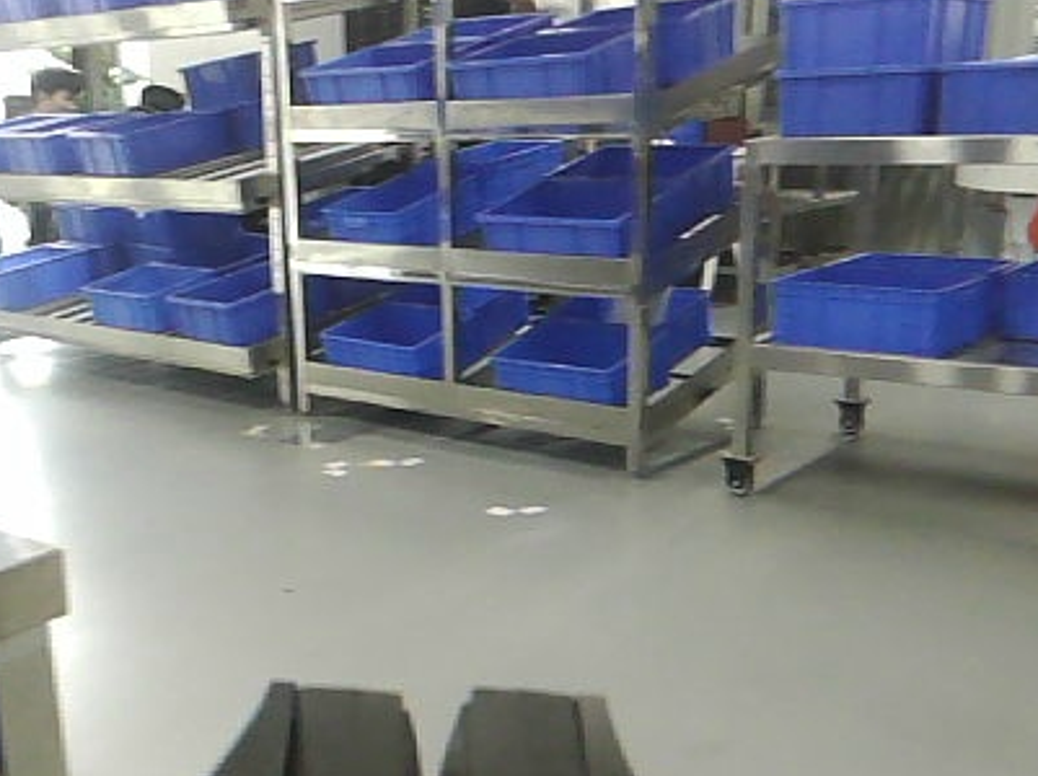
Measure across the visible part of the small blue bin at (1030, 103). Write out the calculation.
Real size ≈ 15.6 cm
Edge pixels: (1030, 58), (1030, 133)
Size in the image = 133 - 58 = 75 px
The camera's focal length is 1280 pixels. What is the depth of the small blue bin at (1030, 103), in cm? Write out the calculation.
Depth = focal length * real size / size in the image = 1280 * 15.6 / 75 = 266.2 cm
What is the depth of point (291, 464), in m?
3.429
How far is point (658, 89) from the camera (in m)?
3.033
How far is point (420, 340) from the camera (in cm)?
385.4
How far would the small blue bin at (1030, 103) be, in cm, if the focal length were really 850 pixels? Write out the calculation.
Depth = focal length * real size / size in the image = 850 * 15.6 / 75 = 176.8 cm
